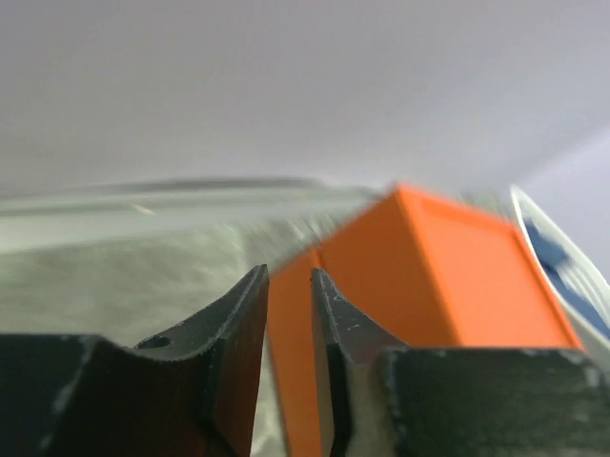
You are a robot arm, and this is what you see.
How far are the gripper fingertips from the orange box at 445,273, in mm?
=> 87 mm
